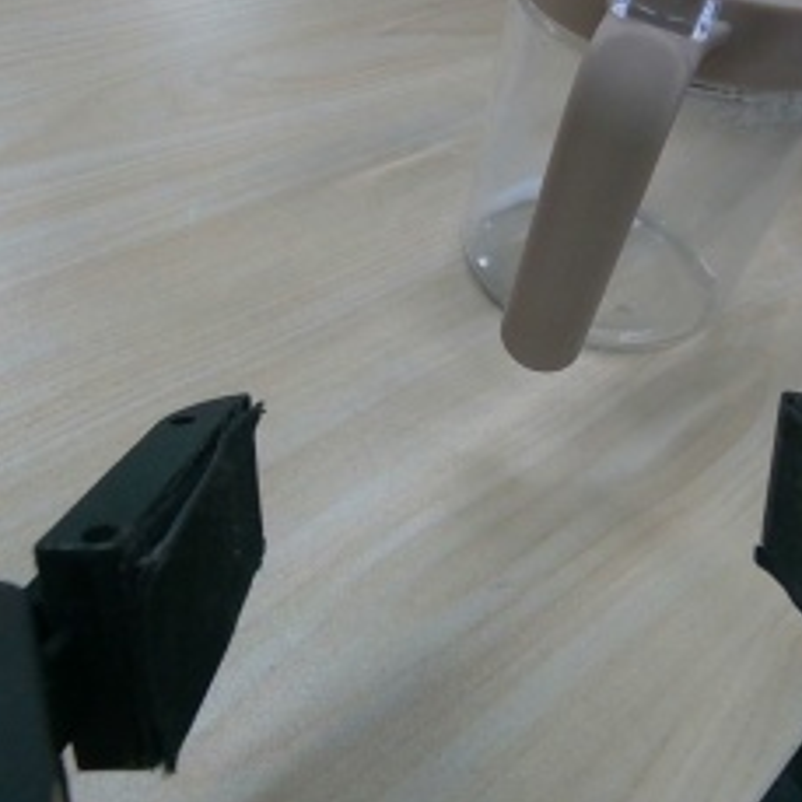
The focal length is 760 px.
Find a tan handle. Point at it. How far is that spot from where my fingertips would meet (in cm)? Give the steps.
Where the fingertips would meet: at (520, 436), depth ~ 11.4 cm
Tan handle: at (639, 64), depth ~ 12.5 cm
Forward = object depth - fingertip depth = 12.5 - 11.4 = 1.1 cm
Right of the fingertips ~ 2.1 cm
Down from the fingertips ~ -6.0 cm
Distance = sqrt(forward**2 + right**2 + down**2) = sqrt(1.1**2 + 2.1**2 + (-6.0)**2) = 6.5 cm
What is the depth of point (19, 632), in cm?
6.2
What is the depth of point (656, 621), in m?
0.156
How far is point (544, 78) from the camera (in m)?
0.167
